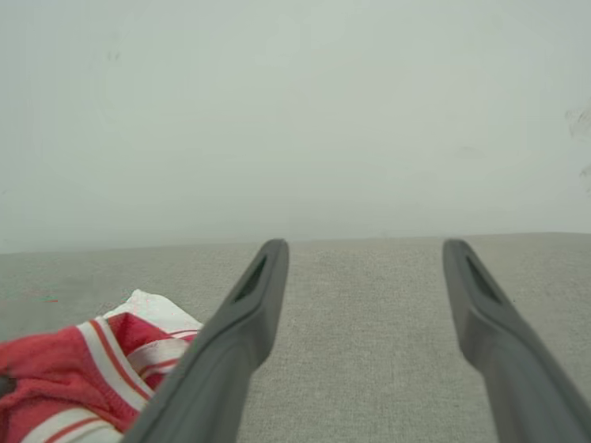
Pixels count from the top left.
Depth of the surface at (397, 60) from the viewer?
22.2 in
20 in: is the surface at (128, 68) farther than that from the camera? Return a boolean.
true
Give me the direct distance from the surface at (497, 368) to the surface at (111, 104).
29.2 in
Which one is more in the foreground, the surface at (111, 104) or the surface at (305, 418)?
the surface at (305, 418)
How far from the camera would you say the surface at (221, 408) is?
2.7 in
